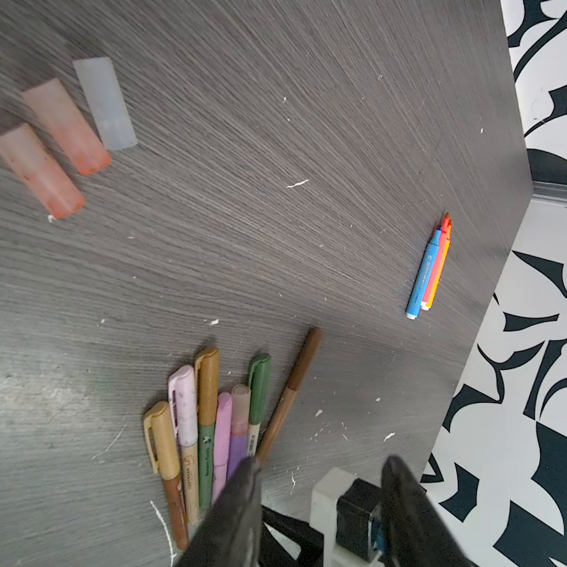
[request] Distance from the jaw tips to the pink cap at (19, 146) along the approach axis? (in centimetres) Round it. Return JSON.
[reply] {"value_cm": 9}
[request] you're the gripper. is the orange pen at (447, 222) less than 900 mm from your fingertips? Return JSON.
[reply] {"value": true}
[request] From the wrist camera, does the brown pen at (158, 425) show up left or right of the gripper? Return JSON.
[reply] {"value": "left"}
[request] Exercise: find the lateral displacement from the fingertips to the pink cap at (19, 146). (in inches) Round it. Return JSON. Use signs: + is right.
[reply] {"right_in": -5}
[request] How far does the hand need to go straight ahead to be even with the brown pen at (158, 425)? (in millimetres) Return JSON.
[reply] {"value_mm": 104}
